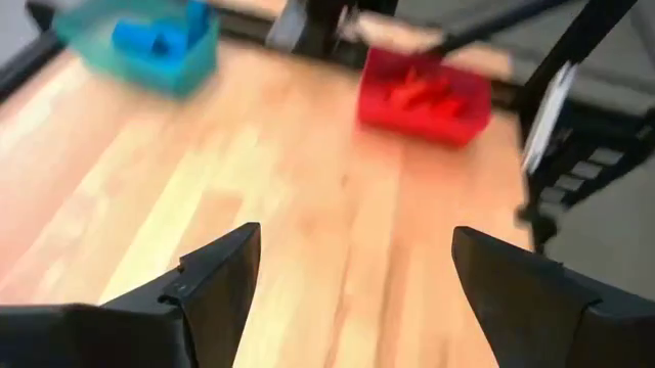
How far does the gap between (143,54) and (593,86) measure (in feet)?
8.18

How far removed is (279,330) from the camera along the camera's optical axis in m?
0.34

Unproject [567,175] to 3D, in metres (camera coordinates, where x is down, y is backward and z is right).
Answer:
(-0.023, -0.633, 0.457)

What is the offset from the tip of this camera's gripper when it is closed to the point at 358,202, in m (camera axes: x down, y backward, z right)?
(0.001, -0.325, 0.027)

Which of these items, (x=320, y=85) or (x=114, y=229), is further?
(x=320, y=85)

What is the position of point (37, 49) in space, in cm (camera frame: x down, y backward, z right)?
(-20.2, -48.3, -43.0)

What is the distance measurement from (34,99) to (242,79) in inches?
11.14

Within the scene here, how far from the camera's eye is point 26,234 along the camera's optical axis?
35.6 cm

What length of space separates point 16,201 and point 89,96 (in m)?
0.17

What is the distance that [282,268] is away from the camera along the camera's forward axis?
0.38 m

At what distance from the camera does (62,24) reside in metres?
0.45

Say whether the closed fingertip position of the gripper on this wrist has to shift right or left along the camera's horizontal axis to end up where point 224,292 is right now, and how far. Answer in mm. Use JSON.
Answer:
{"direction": "left", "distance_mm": 34}

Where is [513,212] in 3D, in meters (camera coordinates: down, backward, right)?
(0.035, -0.461, 0.256)

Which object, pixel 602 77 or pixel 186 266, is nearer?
pixel 186 266

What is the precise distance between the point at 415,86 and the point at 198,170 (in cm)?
33.7

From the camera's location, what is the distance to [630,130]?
22.14 inches

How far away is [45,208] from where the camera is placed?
0.38m

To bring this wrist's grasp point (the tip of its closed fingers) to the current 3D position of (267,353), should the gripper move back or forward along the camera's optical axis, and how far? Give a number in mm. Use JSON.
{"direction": "forward", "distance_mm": 218}

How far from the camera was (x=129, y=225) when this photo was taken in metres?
0.38

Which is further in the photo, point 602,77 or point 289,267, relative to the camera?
point 602,77

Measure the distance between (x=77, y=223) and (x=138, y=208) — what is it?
0.06m

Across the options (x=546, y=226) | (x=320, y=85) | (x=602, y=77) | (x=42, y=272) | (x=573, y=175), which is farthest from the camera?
(x=602, y=77)

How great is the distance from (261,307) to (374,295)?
124 mm

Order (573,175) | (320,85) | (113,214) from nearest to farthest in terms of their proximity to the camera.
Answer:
(113,214) < (320,85) < (573,175)

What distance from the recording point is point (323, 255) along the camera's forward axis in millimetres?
391

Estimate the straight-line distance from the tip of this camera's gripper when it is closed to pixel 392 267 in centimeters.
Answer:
30.1

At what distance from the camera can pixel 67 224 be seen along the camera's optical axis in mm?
368
